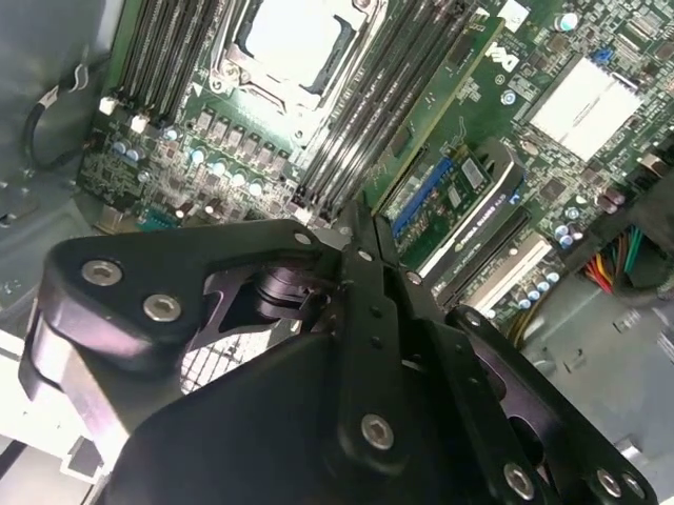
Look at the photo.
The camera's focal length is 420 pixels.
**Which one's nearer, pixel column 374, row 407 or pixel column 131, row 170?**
Pixel column 374, row 407

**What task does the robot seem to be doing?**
It seems to be working on the inside of a computer, perhaps handling a part on the circuit board.

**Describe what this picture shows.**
A black gripper with silver screws reaches over a green circuit board with memory slots, chips and cables inside a metal computer case.

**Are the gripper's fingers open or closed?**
The gripper's fingers look closed or nearly closed, with their tips close together.

